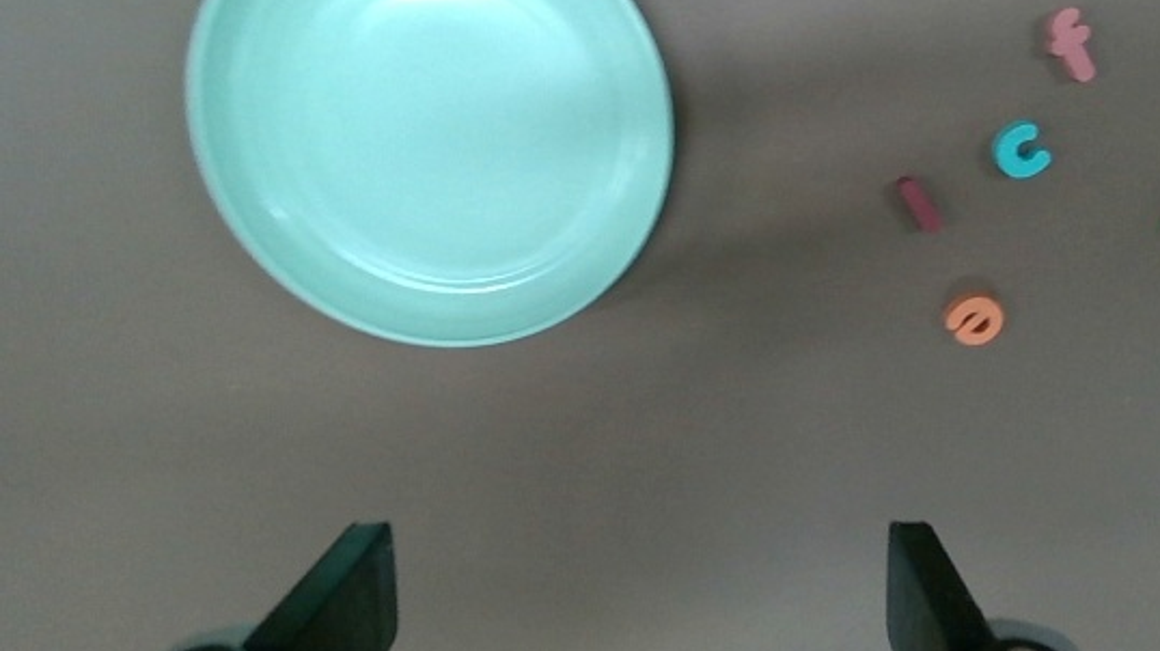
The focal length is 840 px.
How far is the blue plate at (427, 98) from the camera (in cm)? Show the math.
Actual size ≈ 19.5 cm
Edges: (188, 112), (669, 112)
Size in pixels = 669 − 188 = 481 px
Distance = focal length × actual size ÷ size in pixels = 840 × 19.5 ÷ 481 = 34.1 cm
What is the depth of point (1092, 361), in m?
0.413
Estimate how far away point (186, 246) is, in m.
0.386
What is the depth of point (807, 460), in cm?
42.8
